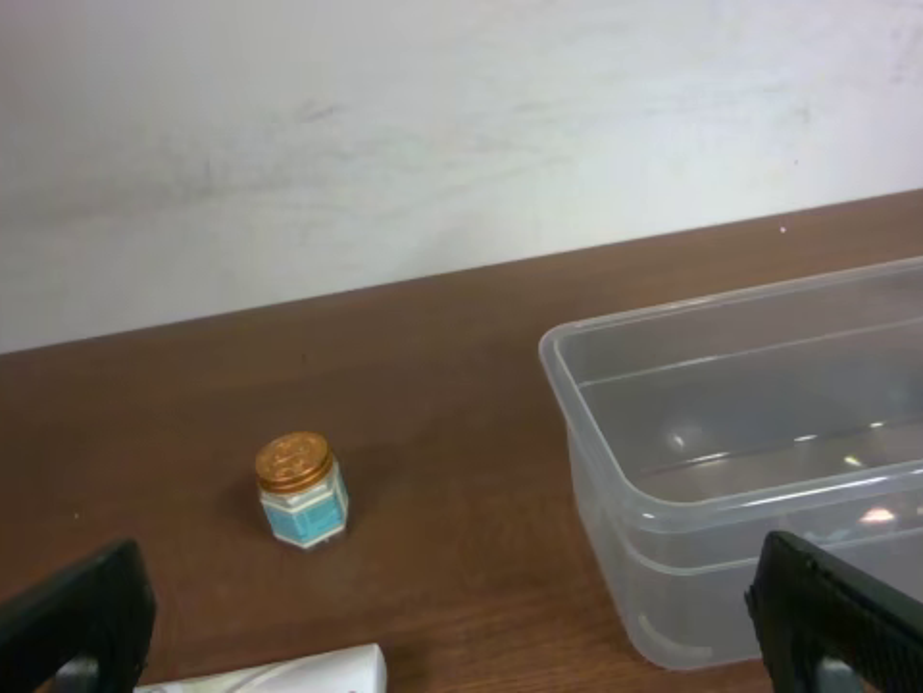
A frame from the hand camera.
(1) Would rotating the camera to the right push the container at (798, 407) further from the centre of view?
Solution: no
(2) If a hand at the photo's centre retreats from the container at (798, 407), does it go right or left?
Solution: left
